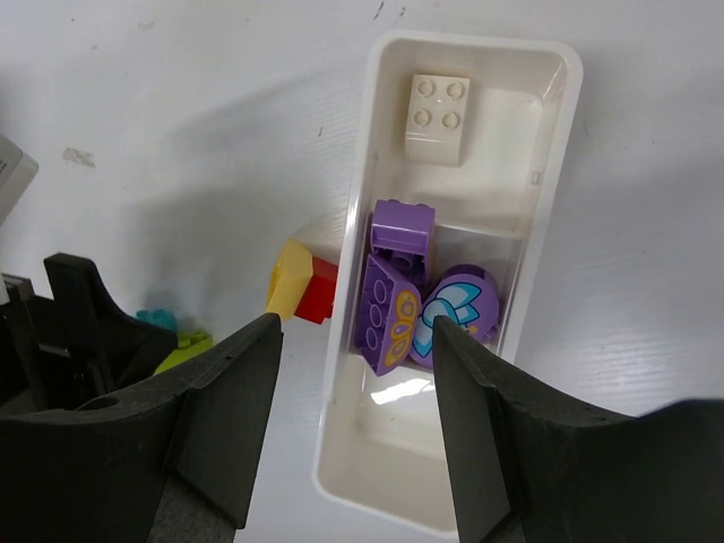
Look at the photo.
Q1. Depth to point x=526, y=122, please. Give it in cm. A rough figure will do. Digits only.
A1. 26

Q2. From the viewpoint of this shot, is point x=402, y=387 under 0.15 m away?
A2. no

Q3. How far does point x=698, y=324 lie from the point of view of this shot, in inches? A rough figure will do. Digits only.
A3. 10

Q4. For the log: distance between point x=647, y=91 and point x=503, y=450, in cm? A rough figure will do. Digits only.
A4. 25

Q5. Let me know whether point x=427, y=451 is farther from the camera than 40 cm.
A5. no

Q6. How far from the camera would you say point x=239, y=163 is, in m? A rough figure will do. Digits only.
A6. 0.31

